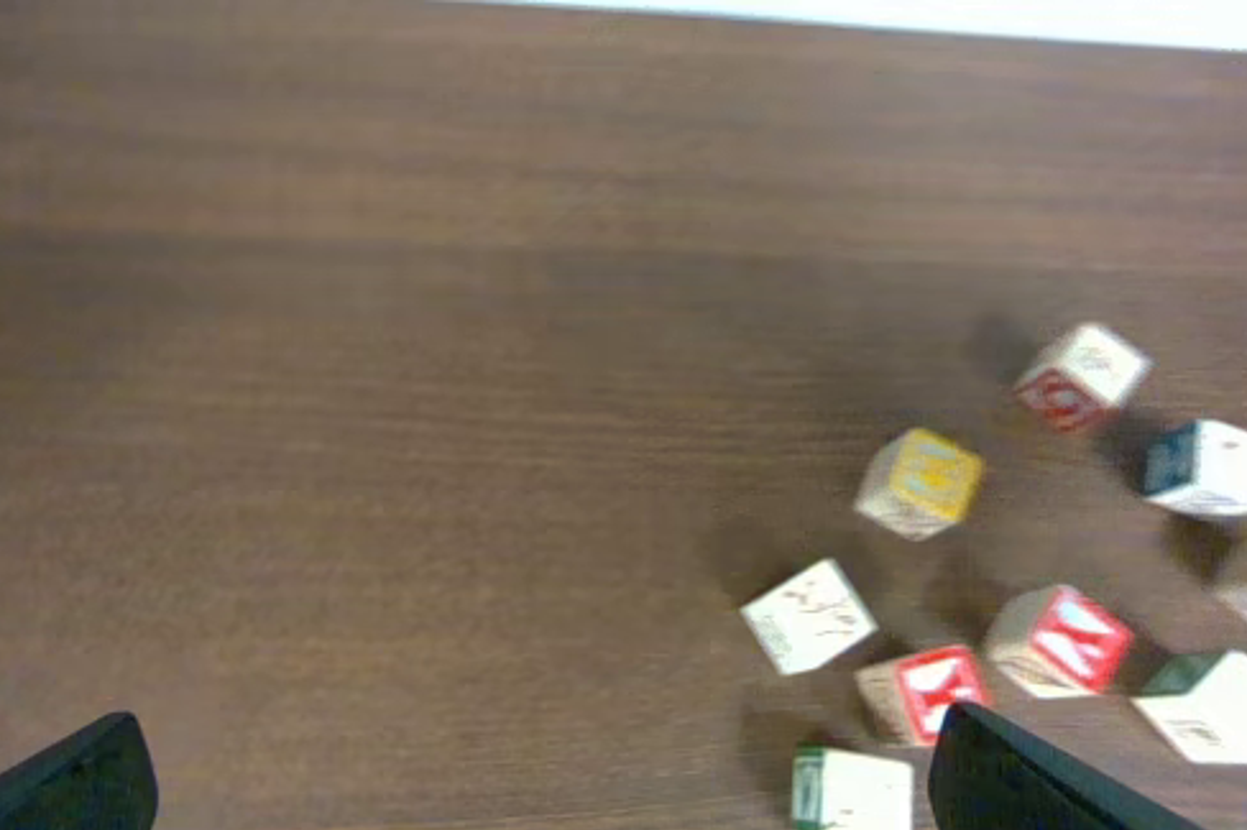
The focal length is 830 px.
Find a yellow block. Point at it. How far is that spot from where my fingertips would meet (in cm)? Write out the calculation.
Where the fingertips would meet: pixel (539, 755), depth: about 9.5 cm
Yellow block: pixel (936, 473), depth: about 32.6 cm
Ahead = object depth - fingertip depth = 32.6 - 9.5 = 23.1 cm
Right of the fingertips: about 15.4 cm
Down from the fingertips: about -2.9 cm
Distance = sqrt(ahead^2 + right^2 + down^2) = sqrt(23.1^2 + 15.4^2 + (-2.9)^2) = 27.9 cm
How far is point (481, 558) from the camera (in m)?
0.333
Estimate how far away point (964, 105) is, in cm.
43.7
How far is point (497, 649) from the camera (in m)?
0.321
